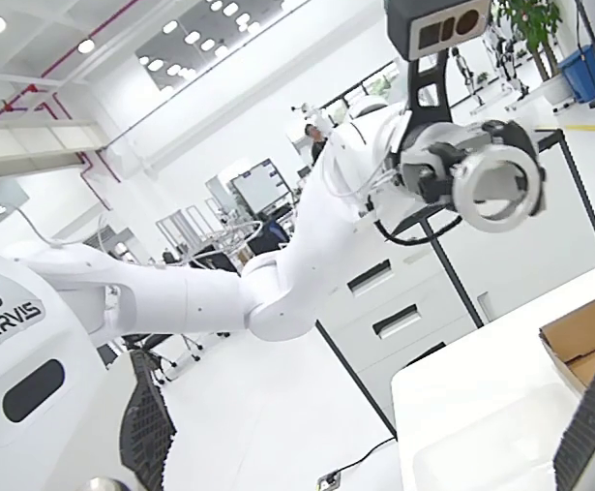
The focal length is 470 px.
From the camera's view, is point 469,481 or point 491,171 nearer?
point 491,171

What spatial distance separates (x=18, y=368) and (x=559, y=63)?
5.312 metres

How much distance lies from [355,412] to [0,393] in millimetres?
2048

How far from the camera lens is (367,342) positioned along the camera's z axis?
45.40 inches

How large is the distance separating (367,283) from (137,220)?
20.838 feet

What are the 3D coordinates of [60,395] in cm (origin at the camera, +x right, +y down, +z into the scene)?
(-18.7, 12.0, 39.4)

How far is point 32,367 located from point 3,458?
6.8 centimetres

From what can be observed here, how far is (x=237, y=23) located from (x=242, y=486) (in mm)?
6003

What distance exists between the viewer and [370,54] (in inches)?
252.64

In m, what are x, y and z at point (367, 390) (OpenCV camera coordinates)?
(0.165, 0.384, 1.199)

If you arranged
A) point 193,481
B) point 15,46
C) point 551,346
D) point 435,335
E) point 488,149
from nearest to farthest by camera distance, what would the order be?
point 488,149
point 551,346
point 435,335
point 193,481
point 15,46

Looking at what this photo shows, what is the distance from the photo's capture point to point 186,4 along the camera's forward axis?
6711 millimetres

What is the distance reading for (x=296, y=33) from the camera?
21.448 feet

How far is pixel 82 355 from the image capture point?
430mm

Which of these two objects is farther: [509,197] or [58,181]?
[58,181]

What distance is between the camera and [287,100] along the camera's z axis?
664.4cm

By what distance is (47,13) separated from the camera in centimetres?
594.2

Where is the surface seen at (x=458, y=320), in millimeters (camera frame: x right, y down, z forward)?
(379, 181, 1103)

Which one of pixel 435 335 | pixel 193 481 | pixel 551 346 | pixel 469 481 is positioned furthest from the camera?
pixel 193 481

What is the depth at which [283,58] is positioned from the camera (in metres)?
6.587

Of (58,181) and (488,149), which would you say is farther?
(58,181)

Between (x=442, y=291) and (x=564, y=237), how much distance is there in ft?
1.069

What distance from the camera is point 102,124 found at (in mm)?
7064
